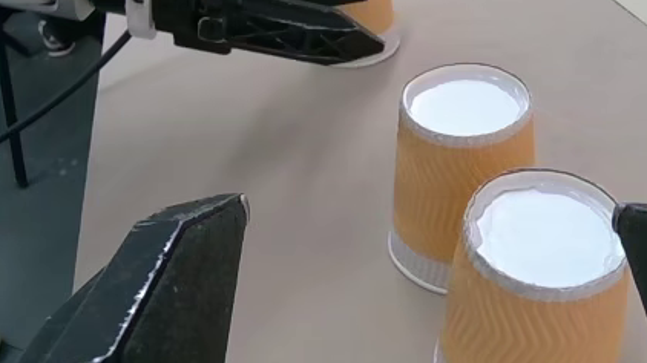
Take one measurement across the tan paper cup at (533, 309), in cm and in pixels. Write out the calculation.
True size: about 5.5 cm
Edges: (448, 297), (622, 322)
Size in the image = sqrt((622 - 448)^2 + (322 - 297)^2) = 176 px
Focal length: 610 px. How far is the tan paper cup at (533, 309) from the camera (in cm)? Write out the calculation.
Depth = focal length * true size / size in the image = 610 * 5.5 / 176 = 19.1 cm
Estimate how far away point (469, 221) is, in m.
0.19
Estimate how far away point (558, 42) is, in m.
0.43
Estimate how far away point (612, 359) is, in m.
0.20
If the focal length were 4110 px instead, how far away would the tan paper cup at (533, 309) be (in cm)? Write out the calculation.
Depth = focal length * true size / size in the image = 4110 * 5.5 / 176 = 128.4 cm
